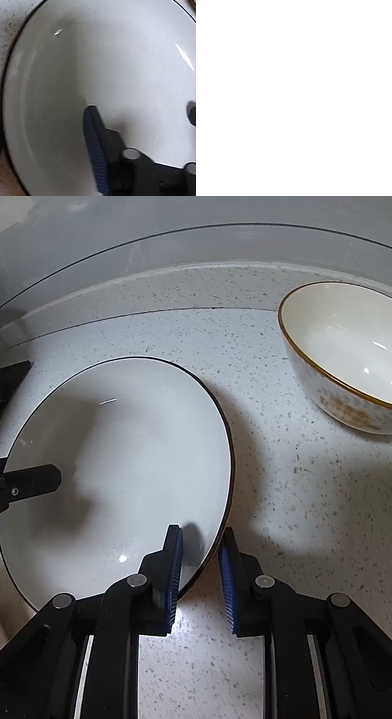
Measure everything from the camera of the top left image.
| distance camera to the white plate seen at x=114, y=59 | 6.2 inches |
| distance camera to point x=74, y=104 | 5.7 inches |
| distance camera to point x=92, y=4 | 5.5 inches |
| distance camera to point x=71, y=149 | 5.5 inches |
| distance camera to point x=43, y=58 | 5.1 inches |
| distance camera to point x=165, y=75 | 7.0 inches |
